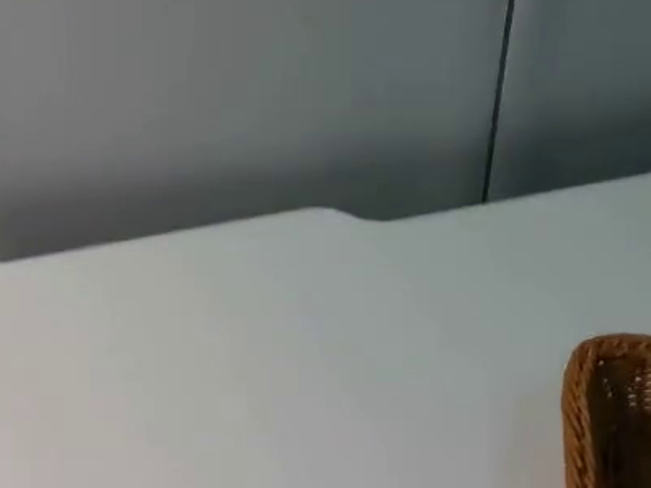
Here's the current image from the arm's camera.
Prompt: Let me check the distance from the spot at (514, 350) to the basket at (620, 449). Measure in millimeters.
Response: about 99mm

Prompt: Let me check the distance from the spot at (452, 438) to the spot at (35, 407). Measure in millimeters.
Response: about 263mm

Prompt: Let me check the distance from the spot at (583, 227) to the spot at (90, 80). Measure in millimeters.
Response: about 378mm

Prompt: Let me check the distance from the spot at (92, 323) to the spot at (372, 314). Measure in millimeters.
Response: about 192mm

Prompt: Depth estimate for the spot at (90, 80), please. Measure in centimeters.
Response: about 70.1cm

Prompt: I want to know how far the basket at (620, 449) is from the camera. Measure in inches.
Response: about 24.0in

